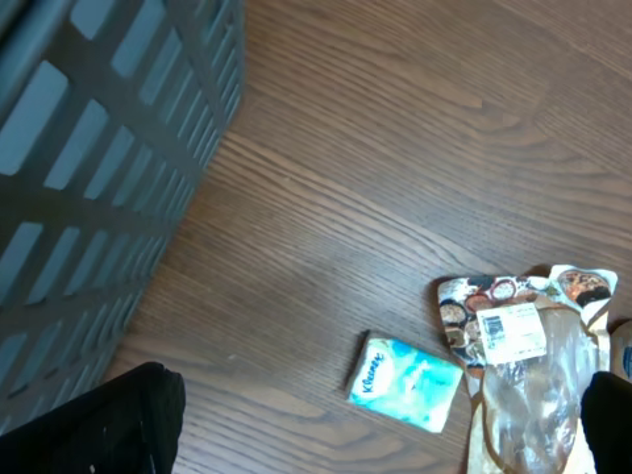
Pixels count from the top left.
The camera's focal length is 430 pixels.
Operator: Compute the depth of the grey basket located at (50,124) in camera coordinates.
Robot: 10.7 cm
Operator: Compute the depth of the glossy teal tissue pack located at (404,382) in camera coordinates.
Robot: 31.0 cm
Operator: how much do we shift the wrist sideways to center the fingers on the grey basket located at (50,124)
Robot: left: 8.2 cm
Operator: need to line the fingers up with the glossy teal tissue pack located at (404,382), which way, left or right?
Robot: right
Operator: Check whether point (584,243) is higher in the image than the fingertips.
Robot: yes
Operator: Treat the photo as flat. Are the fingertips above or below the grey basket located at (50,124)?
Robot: below
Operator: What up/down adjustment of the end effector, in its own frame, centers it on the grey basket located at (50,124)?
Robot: up: 5.1 cm
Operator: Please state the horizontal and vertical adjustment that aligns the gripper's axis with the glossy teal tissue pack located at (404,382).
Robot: right: 2.0 cm / down: 15.8 cm
